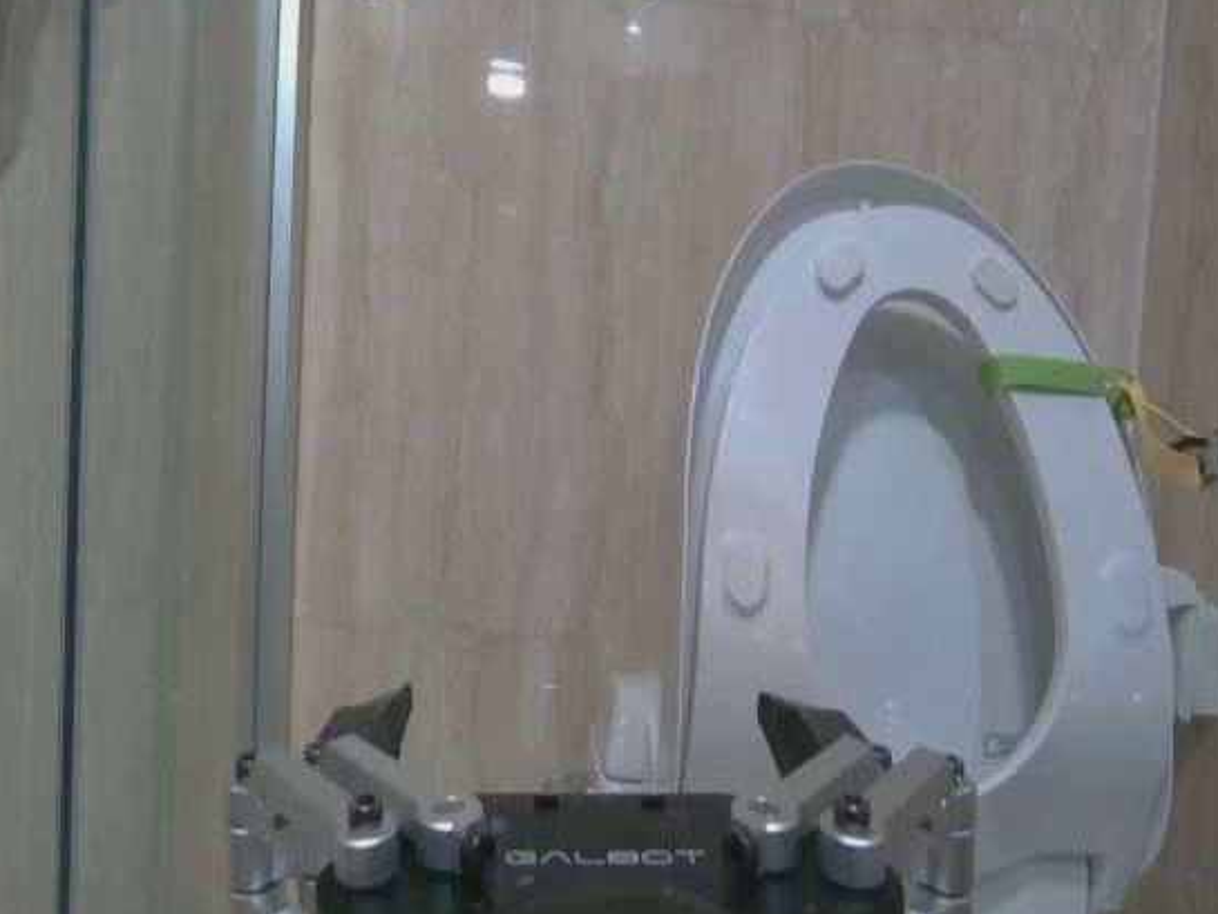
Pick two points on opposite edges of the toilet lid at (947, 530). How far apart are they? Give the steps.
Actual size: about 35.8 cm
Opposite edges: (687, 521), (1152, 538)
Size in the image = sqrt((1152 - 687)^2 + (538 - 521)^2) = 465 px
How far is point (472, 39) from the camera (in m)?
0.889
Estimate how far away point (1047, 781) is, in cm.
52.5
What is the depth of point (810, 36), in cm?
92.3
